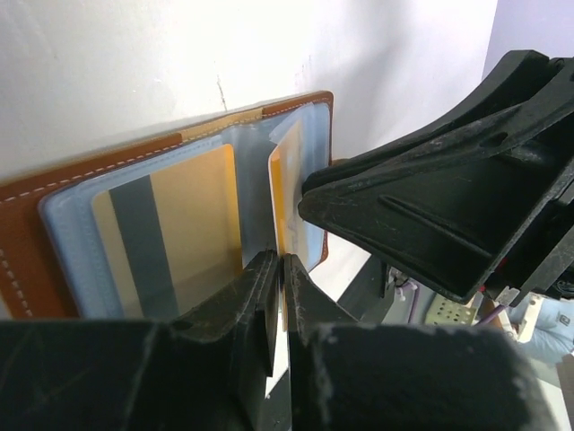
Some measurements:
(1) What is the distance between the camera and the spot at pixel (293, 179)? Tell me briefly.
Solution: Close to 158 millimetres.
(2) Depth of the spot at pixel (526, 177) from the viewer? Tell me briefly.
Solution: About 131 millimetres.
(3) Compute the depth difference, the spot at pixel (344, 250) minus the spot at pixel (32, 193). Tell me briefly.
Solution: The spot at pixel (344, 250) is 184 millimetres farther back.
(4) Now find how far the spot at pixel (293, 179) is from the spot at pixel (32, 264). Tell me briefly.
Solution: Approximately 101 millimetres.
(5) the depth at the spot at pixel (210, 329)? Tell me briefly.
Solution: Close to 70 millimetres.
